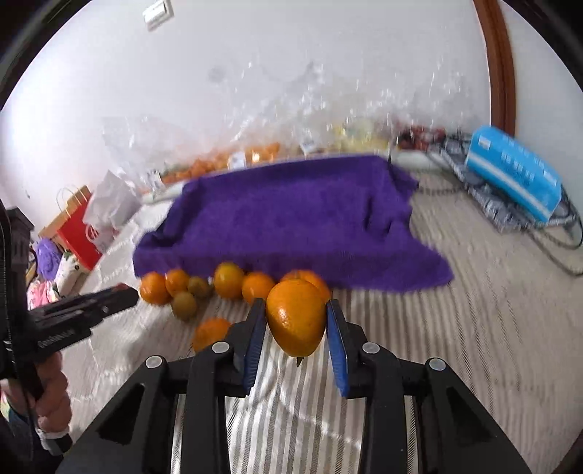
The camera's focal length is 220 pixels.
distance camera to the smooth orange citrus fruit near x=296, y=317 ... 10.2 cm
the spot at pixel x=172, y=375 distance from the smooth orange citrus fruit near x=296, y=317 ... 6.1 cm
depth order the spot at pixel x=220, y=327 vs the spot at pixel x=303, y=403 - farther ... the spot at pixel x=220, y=327
